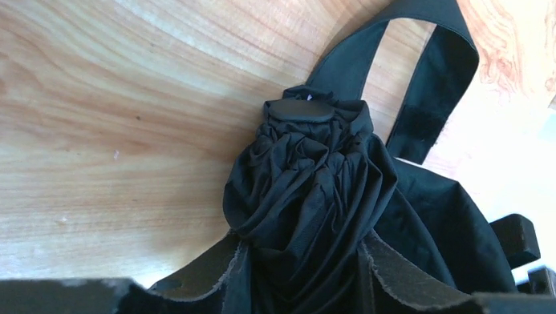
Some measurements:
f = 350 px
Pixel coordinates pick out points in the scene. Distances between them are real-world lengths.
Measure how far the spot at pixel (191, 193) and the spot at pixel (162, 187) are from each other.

It comes to 12 mm.

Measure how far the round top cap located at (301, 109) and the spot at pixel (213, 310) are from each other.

It comes to 76 mm.

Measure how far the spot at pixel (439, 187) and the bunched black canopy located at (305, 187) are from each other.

It comes to 106 mm.

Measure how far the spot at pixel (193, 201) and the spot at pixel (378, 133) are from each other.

It comes to 103 mm.

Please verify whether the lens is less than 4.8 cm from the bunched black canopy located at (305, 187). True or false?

False.

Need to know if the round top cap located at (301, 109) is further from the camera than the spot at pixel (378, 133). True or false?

False.

